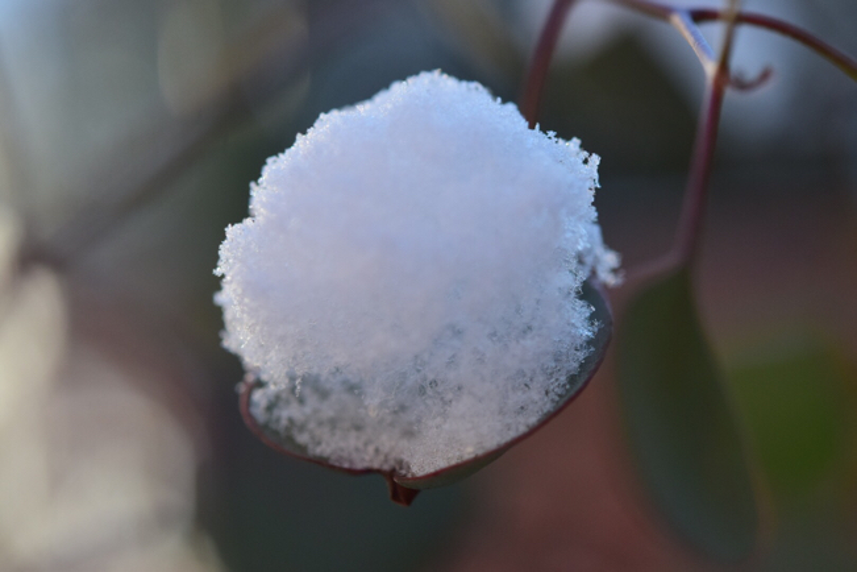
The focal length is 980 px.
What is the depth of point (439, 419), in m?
0.074
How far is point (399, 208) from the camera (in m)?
0.071
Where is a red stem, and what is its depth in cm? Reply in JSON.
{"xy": [701, 171], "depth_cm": 10.8}
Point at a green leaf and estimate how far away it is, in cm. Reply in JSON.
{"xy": [685, 422], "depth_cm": 11.4}
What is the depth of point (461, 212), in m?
0.070
